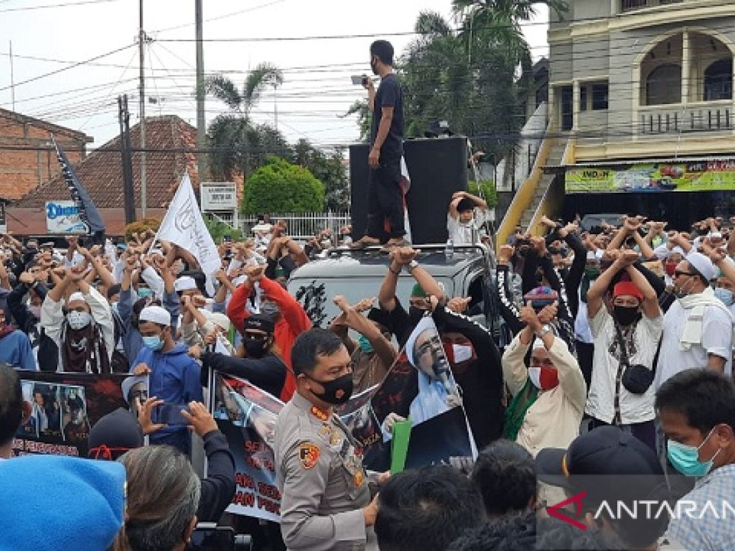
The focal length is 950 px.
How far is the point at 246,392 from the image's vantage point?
486 cm

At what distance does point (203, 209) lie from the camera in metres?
27.4

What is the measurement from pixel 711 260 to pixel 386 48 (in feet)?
9.74

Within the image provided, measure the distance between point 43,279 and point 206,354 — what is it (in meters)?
4.38

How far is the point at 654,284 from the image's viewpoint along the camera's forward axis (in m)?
6.71

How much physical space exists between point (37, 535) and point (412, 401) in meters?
2.99

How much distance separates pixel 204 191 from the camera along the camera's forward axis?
90.6ft

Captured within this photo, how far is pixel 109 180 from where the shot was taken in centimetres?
4150

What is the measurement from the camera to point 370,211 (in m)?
8.24

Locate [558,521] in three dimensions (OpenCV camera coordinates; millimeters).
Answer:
(383, 494, 1920)

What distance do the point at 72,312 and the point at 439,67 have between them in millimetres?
29147

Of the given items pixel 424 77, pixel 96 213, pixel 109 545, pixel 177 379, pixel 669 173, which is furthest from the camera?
pixel 424 77

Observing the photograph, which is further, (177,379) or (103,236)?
(103,236)

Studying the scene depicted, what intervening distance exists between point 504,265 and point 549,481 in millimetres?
4777

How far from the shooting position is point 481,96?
34.1 meters

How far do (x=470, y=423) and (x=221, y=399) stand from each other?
1.41 m

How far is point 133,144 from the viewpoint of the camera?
43543mm

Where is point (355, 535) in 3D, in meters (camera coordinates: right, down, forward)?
(-0.04, 0.92, 3.38)

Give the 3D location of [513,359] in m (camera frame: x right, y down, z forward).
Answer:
(0.85, 0.49, 5.56)

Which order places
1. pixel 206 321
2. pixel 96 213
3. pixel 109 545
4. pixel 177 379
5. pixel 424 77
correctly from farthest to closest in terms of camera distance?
pixel 424 77
pixel 96 213
pixel 206 321
pixel 177 379
pixel 109 545

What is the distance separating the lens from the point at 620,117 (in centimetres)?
3215

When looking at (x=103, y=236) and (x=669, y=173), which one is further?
(x=669, y=173)

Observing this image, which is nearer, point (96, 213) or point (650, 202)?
point (96, 213)
